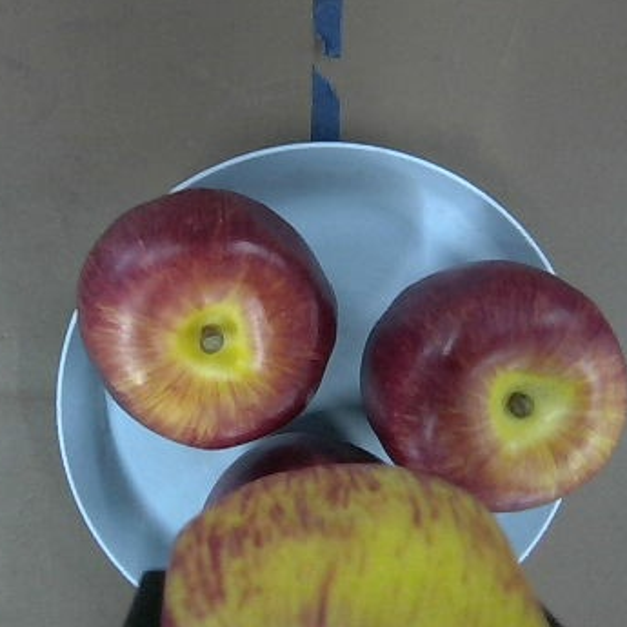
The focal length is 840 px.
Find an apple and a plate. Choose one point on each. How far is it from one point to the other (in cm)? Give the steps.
Apple: at (355, 600), depth ≈ 11.5 cm
Plate: at (384, 209), depth ≈ 29.1 cm
Difference across the image ≈ 8.0 cm
Depth difference = 29.1 − 11.5 = 17.6 cm
Straight-line distance = √(difference across the image² + depth difference²) = √(8.0² + 17.6²) = 19.3 cm
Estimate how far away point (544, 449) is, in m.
0.241
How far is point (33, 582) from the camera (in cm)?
31.7
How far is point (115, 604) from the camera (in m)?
0.320
